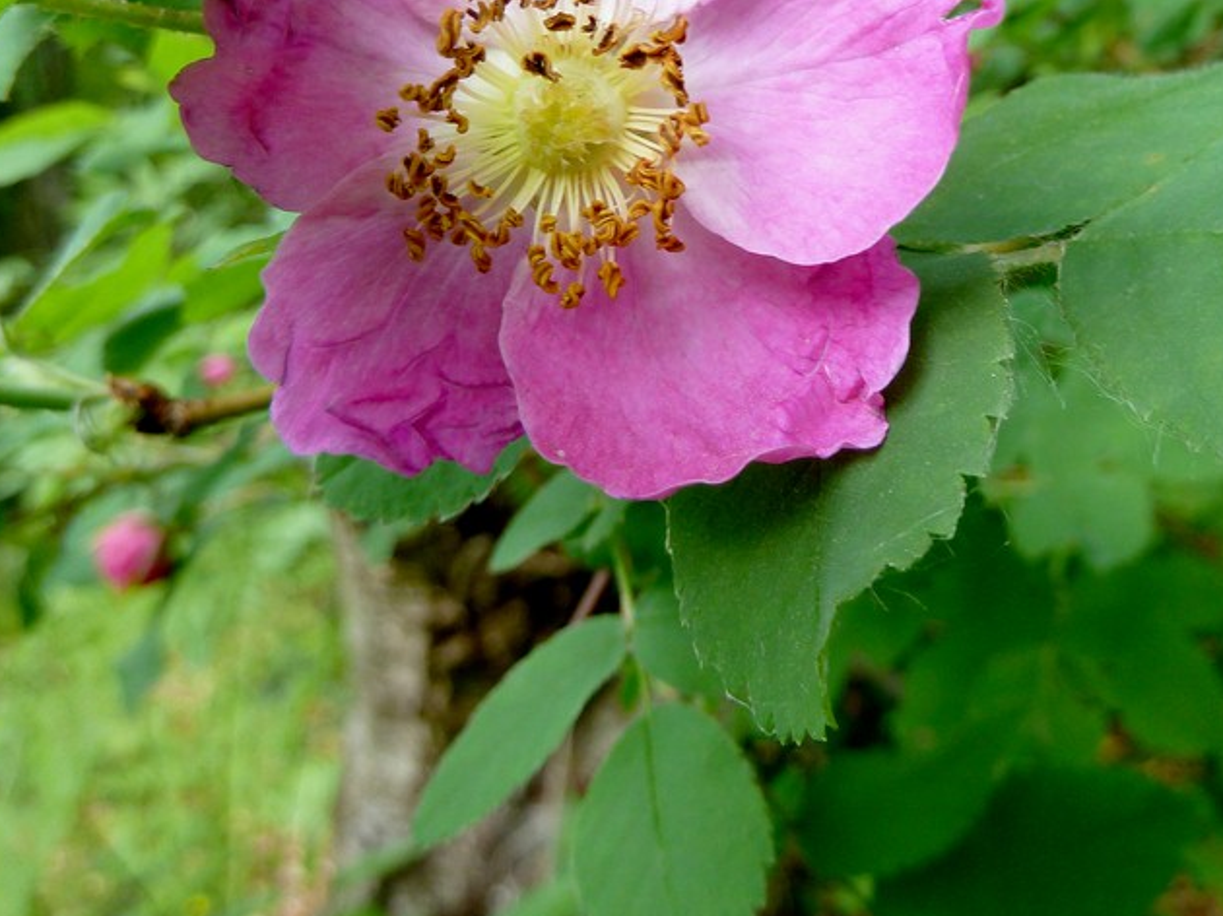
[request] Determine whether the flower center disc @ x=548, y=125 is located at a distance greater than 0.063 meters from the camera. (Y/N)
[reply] Y
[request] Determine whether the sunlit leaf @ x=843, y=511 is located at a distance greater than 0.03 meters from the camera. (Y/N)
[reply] Y
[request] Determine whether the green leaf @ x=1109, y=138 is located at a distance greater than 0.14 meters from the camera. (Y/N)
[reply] N
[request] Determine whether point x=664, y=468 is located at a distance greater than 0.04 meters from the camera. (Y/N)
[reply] Y
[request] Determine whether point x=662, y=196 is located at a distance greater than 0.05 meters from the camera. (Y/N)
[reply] Y
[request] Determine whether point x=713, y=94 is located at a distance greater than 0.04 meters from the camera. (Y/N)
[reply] Y
